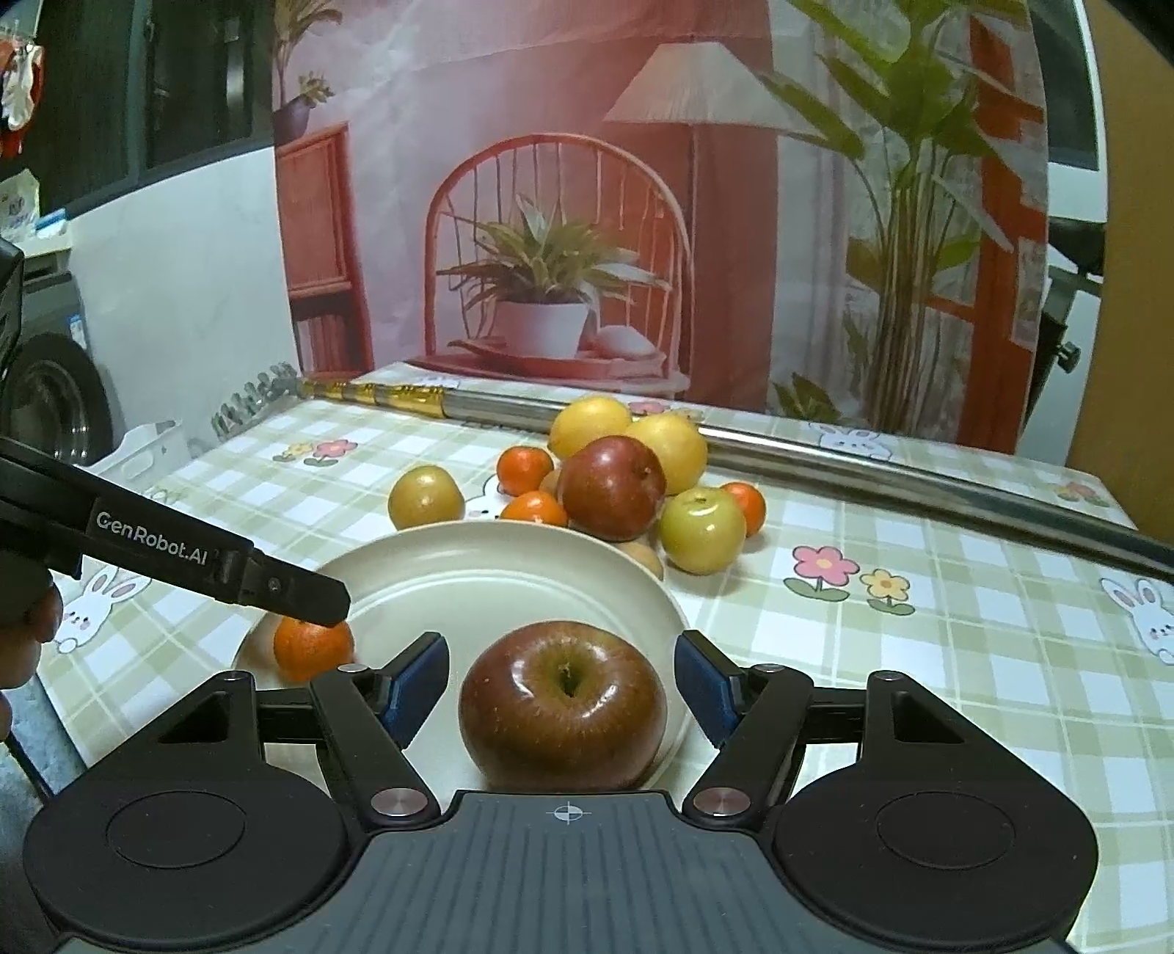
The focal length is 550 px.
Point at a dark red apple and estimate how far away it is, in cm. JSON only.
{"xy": [560, 707], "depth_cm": 13.6}
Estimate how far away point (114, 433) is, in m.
1.181
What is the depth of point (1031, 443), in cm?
76.9
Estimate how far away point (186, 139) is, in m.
1.813
